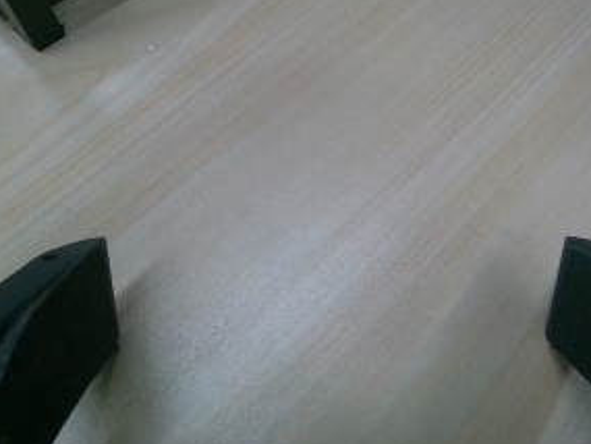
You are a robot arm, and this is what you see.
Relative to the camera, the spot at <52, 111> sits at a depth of 158 millimeters.
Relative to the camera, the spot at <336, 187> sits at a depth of 146 millimeters.
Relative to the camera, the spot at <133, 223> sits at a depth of 138 millimeters.
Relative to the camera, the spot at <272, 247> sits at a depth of 136 millimeters.
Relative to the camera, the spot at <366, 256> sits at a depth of 135 millimeters.
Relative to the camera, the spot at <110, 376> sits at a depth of 116 millimeters.
